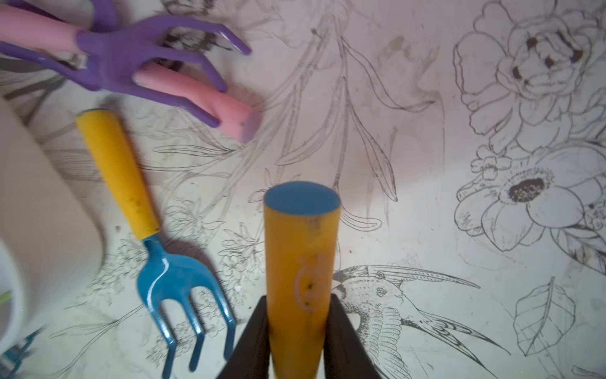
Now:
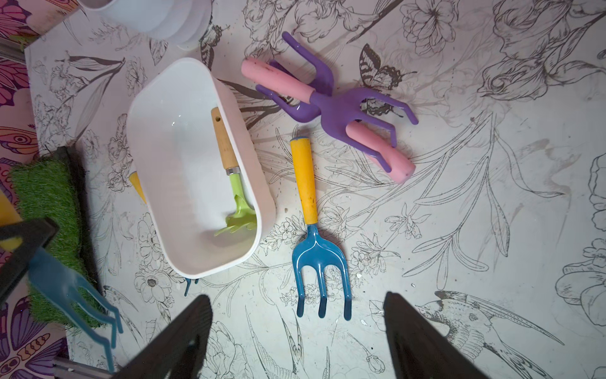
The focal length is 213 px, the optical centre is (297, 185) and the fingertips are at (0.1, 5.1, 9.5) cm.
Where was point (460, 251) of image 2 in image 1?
[345, 213]
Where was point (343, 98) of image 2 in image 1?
[130, 33]
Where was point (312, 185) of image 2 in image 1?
[132, 180]
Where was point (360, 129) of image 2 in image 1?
[163, 73]
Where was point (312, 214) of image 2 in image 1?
[144, 222]
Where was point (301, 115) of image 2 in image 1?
[93, 79]
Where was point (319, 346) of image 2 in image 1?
out of view
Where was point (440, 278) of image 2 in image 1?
[333, 256]
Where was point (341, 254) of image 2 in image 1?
[205, 267]
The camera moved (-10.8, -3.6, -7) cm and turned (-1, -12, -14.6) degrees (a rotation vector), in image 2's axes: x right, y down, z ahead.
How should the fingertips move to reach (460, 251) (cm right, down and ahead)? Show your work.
In image 1: (345, 213)
Lens distortion: small
Without the rotation = (345, 213) rotated by (1, 12, 14.6) degrees = (385, 229)
Disparity in x = 385 − 460 = -75 px
Pixels from centre = 385 − 297 = 88 px
Depth = (focal length × move right − pixels from centre × move ahead) ÷ disparity = (213 × (-10.8) − 88 × (-7)) ÷ (-75) = (-2300.4 − (-616)) ÷ (-75) = -1684.4 ÷ (-75) = 22.5 cm
Right of the camera ≈ 17.2 cm
Down from the camera ≈ 6.5 cm
Offset = (right, down, depth) − fingertips = (17.2, 6.5, 22.5) − (0.1, 5.1, 9.5) = (17.1, 1.4, 13.0) cm
Between the fingers? no
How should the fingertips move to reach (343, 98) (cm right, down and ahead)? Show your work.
In image 1: (130, 33)
Lens distortion: small
Without the rotation = (130, 33) rotated by (1, 12, 14.6) degrees = (228, 16)
Disparity in x = 228 − 343 = -115 px
Pixels from centre = 228 − 297 = -69 px
Depth = (focal length × move right − pixels from centre × move ahead) ÷ disparity = (213 × (-10.8) − (-69) × (-7)) ÷ (-115) = (-2300.4 − 483) ÷ (-115) = -2783.4 ÷ (-115) = 24.2 cm
Right of the camera ≈ 5.2 cm
Down from the camera ≈ -9.2 cm
Offset = (right, down, depth) − fingertips = (5.2, -9.2, 24.2) − (0.1, 5.1, 9.5) = (5.1, -14.3, 14.7) cm
Between the fingers? no
